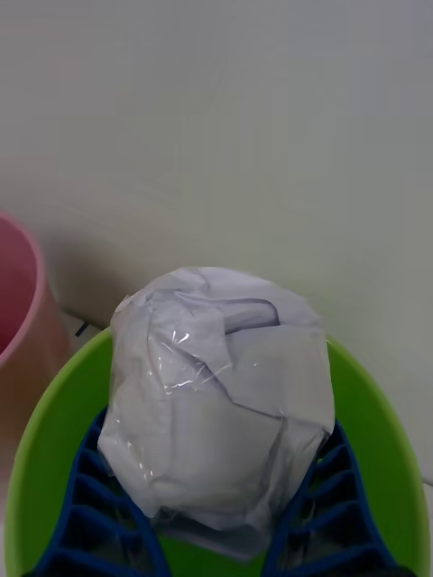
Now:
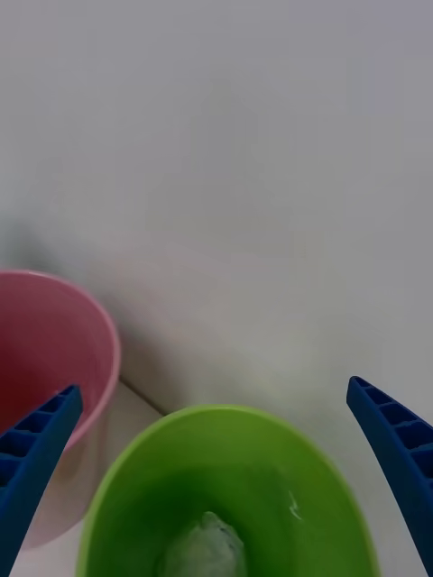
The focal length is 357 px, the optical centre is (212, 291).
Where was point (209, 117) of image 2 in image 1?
out of view
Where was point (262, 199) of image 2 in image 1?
[169, 13]
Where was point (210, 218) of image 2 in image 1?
[116, 73]
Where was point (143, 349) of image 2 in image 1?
[102, 284]
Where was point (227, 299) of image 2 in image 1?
[170, 186]
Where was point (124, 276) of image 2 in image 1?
[50, 198]
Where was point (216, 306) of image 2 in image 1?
[160, 201]
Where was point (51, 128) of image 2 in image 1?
out of view
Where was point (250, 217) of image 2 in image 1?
[162, 51]
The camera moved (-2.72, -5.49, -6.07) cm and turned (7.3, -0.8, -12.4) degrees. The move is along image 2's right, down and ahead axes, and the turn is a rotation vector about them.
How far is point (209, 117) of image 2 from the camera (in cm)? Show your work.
Match in image 1: out of view, so can't triangulate
Estimated depth: about 24.8 cm
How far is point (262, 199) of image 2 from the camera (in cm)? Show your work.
Match in image 1: (169, 13)
Lens distortion: too large to triangulate
Estimated depth: about 26.1 cm
